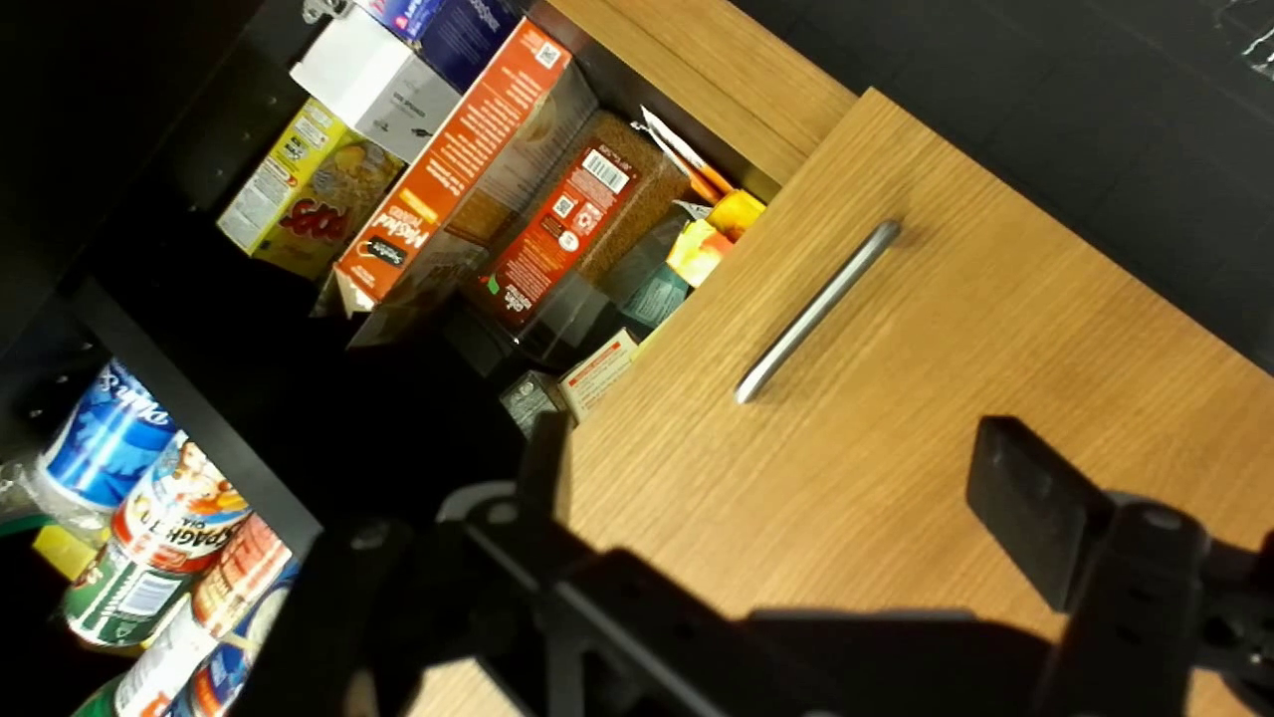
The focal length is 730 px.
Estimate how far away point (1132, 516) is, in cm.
11.5
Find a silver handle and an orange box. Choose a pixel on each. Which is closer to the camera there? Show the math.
Silver handle: at (882, 237), depth ≈ 29.6 cm
Orange box: at (462, 192), depth ≈ 48.5 cm
Depths: 29.6 < 48.5
Answer: silver handle
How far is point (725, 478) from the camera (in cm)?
33.3
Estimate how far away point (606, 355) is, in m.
0.54
